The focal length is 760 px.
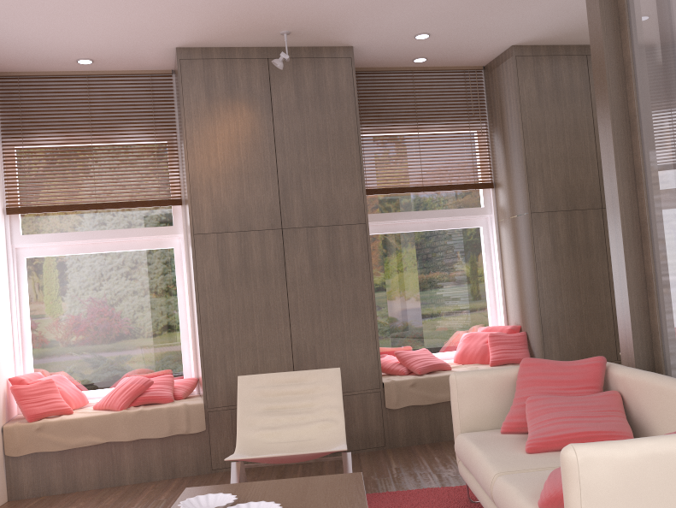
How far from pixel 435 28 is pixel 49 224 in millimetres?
3447

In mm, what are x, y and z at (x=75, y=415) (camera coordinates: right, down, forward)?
(-1931, 1186, 5569)

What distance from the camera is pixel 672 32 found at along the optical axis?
12.2 feet

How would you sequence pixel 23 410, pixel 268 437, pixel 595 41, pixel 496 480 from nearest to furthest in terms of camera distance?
pixel 496 480
pixel 595 41
pixel 268 437
pixel 23 410

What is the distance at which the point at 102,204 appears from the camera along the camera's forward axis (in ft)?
20.2

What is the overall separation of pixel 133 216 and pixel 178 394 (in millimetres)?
1533

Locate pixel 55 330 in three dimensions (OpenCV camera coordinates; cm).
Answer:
(-230, 62, 616)

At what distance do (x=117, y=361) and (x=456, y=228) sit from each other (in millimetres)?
3222

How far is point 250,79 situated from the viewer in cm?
594

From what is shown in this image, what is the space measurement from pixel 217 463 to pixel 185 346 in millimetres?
1119

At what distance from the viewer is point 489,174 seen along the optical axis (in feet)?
22.9

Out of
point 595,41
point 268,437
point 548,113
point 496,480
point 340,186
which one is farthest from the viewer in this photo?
point 548,113

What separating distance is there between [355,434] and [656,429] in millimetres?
2887

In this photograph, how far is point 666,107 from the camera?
385cm

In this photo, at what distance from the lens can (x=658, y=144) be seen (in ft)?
13.0

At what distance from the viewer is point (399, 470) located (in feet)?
17.1

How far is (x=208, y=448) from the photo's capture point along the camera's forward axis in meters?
5.67

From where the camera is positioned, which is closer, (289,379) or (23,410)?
(289,379)

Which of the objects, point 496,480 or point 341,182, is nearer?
point 496,480

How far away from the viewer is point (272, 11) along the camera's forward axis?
5276 millimetres

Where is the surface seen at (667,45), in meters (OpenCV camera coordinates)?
(1.64, -1.04, 3.79)

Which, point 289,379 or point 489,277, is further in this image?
point 489,277

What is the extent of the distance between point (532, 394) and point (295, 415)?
1.63 meters
